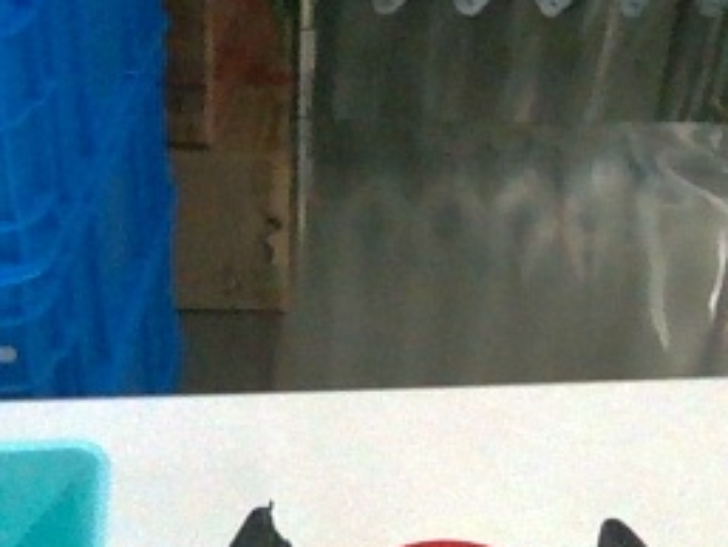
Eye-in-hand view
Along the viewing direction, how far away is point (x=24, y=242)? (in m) 0.588
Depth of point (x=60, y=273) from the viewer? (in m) 0.639
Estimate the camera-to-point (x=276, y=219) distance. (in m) 1.074
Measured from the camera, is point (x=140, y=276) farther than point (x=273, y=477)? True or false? true
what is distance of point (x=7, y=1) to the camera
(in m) 0.539
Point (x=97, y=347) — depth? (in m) 0.744
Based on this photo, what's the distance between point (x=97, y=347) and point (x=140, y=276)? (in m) 0.147
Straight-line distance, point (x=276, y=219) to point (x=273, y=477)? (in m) 0.555
